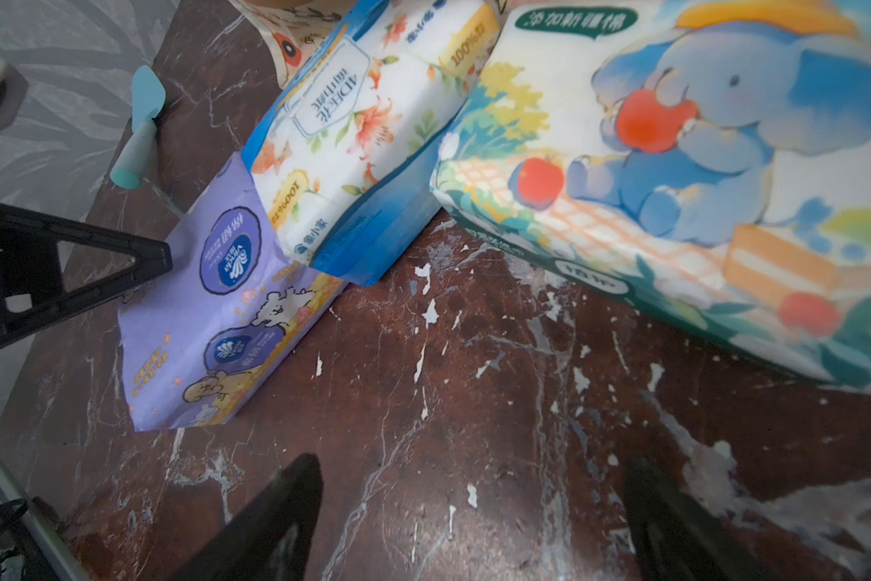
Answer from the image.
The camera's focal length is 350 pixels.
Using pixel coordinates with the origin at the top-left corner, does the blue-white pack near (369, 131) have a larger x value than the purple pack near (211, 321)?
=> yes
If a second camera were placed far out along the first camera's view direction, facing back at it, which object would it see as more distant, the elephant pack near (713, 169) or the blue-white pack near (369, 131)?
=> the elephant pack
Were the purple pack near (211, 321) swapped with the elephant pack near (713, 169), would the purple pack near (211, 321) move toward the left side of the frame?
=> no
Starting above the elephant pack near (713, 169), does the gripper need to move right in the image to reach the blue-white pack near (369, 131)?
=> no
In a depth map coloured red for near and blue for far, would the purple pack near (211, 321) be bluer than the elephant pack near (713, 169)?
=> yes
